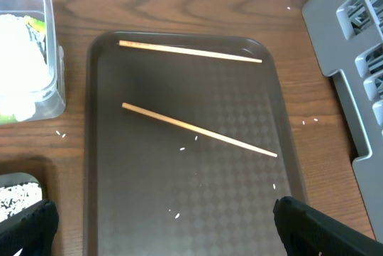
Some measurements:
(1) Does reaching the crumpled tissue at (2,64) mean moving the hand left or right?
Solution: left
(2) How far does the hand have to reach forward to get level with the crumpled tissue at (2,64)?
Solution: 18.5 centimetres
